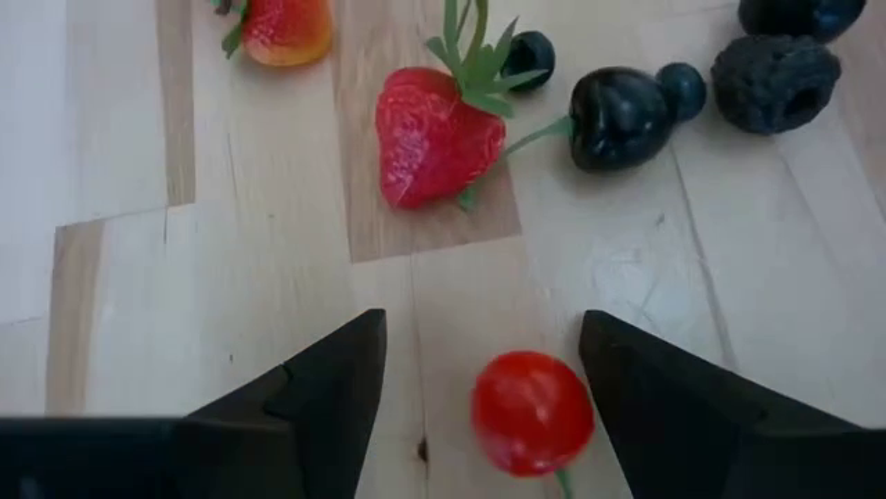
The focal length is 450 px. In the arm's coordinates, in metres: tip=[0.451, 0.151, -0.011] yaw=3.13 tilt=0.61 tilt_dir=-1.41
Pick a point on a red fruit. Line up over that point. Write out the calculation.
Red fruit: pixel (530, 404)
Spot straight below the gripper: (487, 328)
Error right in the picture: about 0.009 m
Error up in the picture: about -0.016 m
Picture right, in the arm's axes = (cos(yaw), sin(yaw)) = (cos(3.13), sin(3.13)) = (-1.000, 0.012)
Picture up, in the arm's axes = (-sin(yaw), cos(yaw)) = (-0.012, -1.000)
Move = error right * picture right + error up * picture up = 0.009 * (-1.000, 0.012) + (-0.016) * (-0.012, -1.000) = (-0.009, 0.016) m
Goal = tip + move = (0.451, 0.151) + (-0.009, 0.016) = (0.442, 0.167) m
Length of the move = sqrt((-0.009)^2 + 0.016^2) = 0.018 m
Lined up before the move (within 0.02 m)? 0.018 < 0.02, so yes
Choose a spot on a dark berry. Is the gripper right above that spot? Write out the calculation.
Dark berry: pixel (777, 71)
Spot straight below the gripper: (487, 328)
Error right in the picture: about 0.064 m
Error up in the picture: about 0.055 m
Picture right, in the arm's axes = (cos(yaw), sin(yaw)) = (cos(3.13), sin(3.13)) = (-1.000, 0.012)
Picture up, in the arm's axes = (-sin(yaw), cos(yaw)) = (-0.012, -1.000)
Move = error right * picture right + error up * picture up = 0.064 * (-1.000, 0.012) + 0.055 * (-0.012, -1.000) = (-0.065, -0.054) m
Goal = tip + move = (0.451, 0.151) + (-0.065, -0.054) = (0.386, 0.097) m
Length of the move = sqrt((-0.065)^2 + (-0.054)^2) = 0.085 m
Lined up (within 0.02 m)? 0.085 >= 0.02, so no
